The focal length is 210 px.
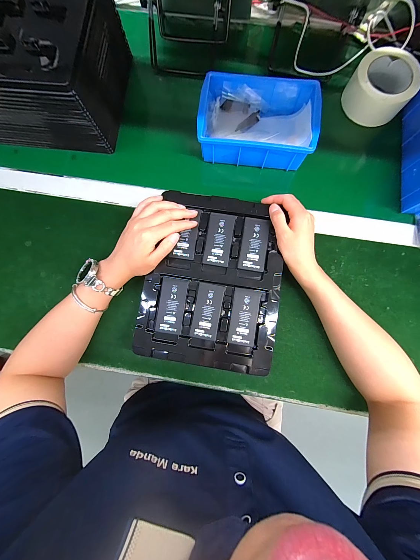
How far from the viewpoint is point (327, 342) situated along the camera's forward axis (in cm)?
36.1

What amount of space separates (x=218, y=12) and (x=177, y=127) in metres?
0.25

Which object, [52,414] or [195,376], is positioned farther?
[195,376]

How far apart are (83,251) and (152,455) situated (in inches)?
13.42

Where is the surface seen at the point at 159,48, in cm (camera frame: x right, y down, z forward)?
(-11.5, -52.0, 47.8)

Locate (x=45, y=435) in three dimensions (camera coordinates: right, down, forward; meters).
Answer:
(-0.174, 0.165, 0.226)

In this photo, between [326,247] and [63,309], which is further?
[326,247]

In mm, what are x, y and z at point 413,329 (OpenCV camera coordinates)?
(349, 85, 364)

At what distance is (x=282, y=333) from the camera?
0.37 metres

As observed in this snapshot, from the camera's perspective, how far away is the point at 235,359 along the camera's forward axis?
0.33 meters

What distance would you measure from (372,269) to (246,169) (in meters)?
0.30

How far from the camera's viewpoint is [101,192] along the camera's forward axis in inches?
16.15

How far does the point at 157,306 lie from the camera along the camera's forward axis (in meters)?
0.34

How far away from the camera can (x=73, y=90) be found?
0.31m

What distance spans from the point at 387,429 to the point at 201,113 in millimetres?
547

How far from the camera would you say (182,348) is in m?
0.33

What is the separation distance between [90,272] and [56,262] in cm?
12.5

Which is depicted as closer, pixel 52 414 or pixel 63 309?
pixel 52 414

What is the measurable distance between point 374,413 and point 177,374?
302 mm

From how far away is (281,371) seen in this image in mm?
362

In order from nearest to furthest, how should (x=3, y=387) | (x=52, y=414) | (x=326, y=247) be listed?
1. (x=52, y=414)
2. (x=3, y=387)
3. (x=326, y=247)

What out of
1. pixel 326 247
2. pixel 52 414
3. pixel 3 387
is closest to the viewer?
pixel 52 414

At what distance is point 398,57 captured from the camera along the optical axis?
1.246ft
